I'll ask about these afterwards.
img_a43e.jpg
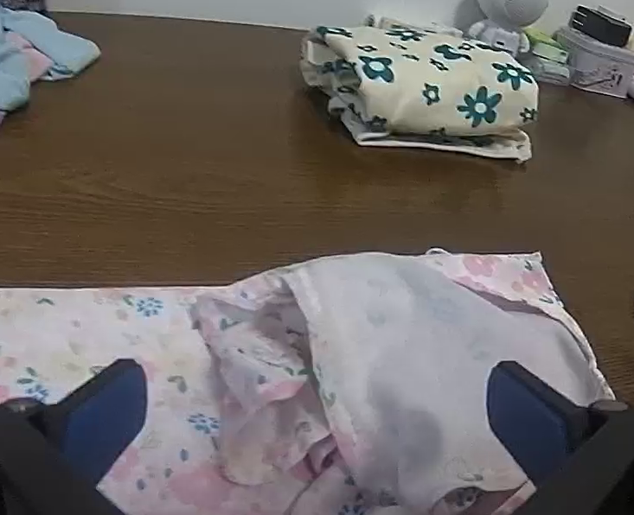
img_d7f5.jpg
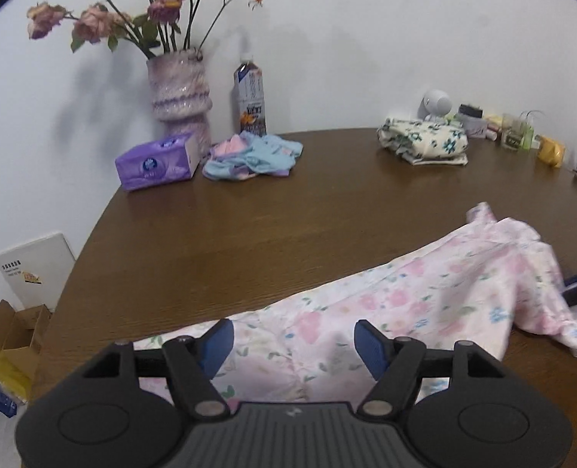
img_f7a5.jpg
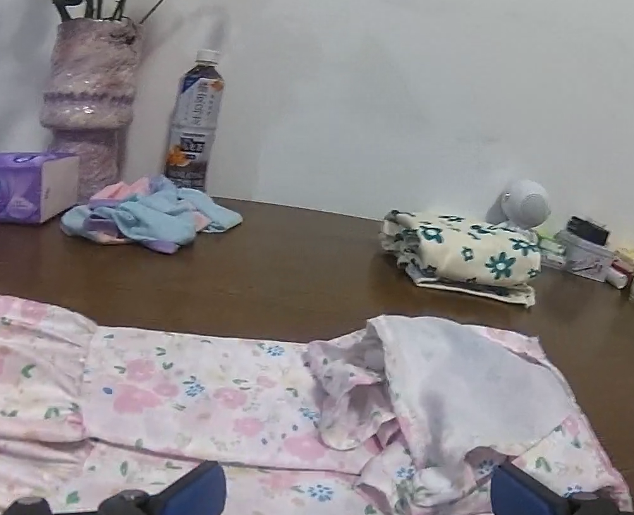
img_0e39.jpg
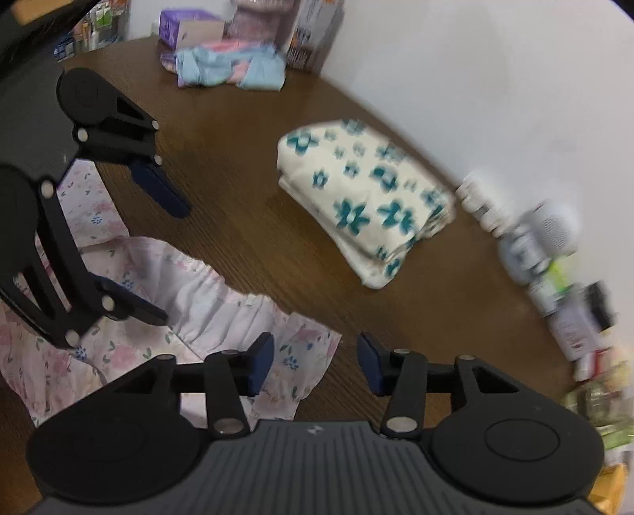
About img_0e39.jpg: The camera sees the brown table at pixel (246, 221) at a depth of 0.259 meters.
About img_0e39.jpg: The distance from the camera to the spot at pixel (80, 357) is 0.146 meters.
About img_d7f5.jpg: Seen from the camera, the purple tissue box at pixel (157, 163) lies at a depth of 0.438 meters.
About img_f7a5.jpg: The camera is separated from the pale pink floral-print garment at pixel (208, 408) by 0.203 meters.
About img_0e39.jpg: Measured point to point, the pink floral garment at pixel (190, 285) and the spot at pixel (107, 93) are 0.136 meters apart.
